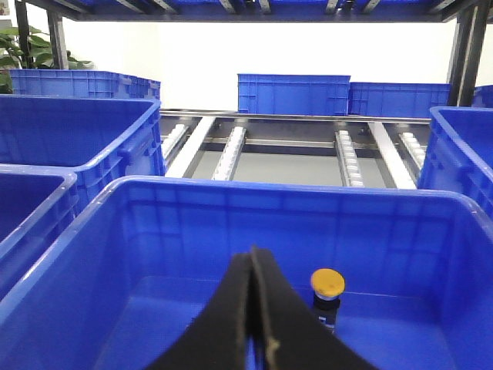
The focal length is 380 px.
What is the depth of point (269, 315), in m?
0.078
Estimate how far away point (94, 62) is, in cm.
217.4
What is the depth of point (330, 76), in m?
1.427
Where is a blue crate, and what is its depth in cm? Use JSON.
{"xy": [264, 94], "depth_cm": 147.1}
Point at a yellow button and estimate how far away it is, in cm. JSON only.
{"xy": [327, 281], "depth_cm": 43.3}
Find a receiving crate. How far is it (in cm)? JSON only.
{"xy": [60, 135], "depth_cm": 83.3}
